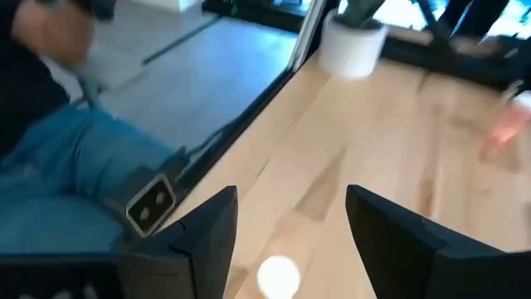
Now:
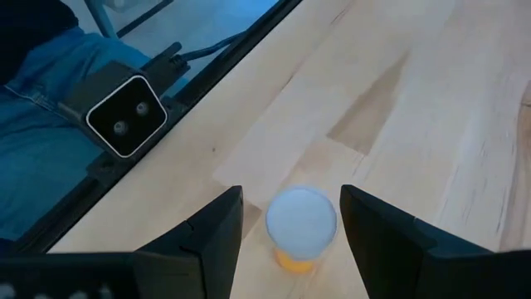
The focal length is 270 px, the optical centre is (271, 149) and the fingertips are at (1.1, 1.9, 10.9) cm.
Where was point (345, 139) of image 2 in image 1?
[305, 213]
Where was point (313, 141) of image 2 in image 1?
[282, 216]
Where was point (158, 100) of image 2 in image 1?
[170, 192]
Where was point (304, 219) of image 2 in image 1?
[280, 278]
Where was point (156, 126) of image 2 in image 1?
[167, 209]
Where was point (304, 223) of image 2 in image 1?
[280, 280]
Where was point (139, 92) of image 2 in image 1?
[159, 187]
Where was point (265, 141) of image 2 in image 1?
[248, 217]
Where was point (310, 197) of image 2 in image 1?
[284, 261]
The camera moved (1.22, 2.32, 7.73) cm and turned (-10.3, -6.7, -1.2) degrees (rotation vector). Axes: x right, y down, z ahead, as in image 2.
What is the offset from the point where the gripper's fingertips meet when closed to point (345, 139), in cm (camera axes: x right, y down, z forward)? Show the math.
In image 1: (305, 213)
Lens distortion: small
Without the rotation = (305, 213) rotated by (10.3, 6.7, 1.2) degrees = (336, 165)
Disparity in y = 165 - 139 = 26 px
Pixels from centre = 165 - 149 = 16 px
Depth = (focal length × move down - pixels from centre × move ahead) / disparity = (270 × 2.32 - 16 × 7.73) / 26 = (626.4 - 123.68) / 26 = 502.72 / 26 = 19.3 cm
Right of the camera = (x - centre x) × depth / focal length = (345 - 271) × 19.3 / 270 = 5.3 cm
Down from the camera = (y - centre y) × depth / focal length = (139 - 149) × 19.3 / 270 = -0.7 cm
From the fingertips = (right, down, depth) - fingertips = (5.3, -0.7, 19.3) - (1.1, 1.9, 10.9) = (4.2, -2.6, 8.4) cm
Is that point where the fingertips would close? no
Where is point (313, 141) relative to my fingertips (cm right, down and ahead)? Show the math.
In image 1: (282, 216)
Lens distortion: small
Without the rotation = (282, 216) rotated by (10.3, 6.7, 1.2) degrees = (312, 167)
Disparity in y = 167 - 141 = 26 px
Pixels from centre = 167 - 149 = 18 px
Depth = (focal length × move down - pixels from centre × move ahead) / disparity = (270 × 2.32 - 18 × 7.73) / 26 = (626.4 - 139.14) / 26 = 487.26 / 26 = 18.7 cm
Right of the camera = (x - centre x) × depth / focal length = (313 - 271) × 18.7 / 270 = 2.9 cm
Down from the camera = (y - centre y) × depth / focal length = (141 - 149) × 18.7 / 270 = -0.6 cm
From the fingertips = (right, down, depth) - fingertips = (2.9, -0.6, 18.7) - (1.1, 1.9, 10.9) = (1.8, -2.5, 7.8) cm
Is that point where the fingertips would close? no
